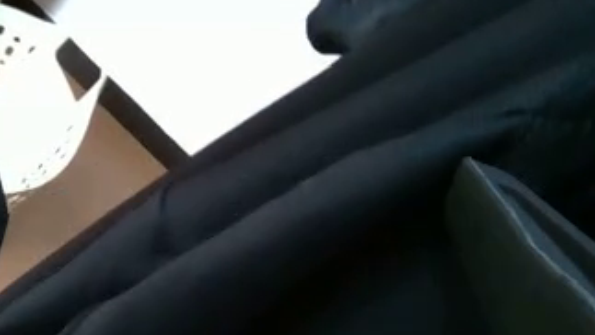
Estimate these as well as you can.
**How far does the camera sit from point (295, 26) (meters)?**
1.232 meters.

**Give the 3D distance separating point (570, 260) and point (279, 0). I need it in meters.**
1.153 meters.

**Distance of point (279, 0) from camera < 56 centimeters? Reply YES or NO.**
NO.

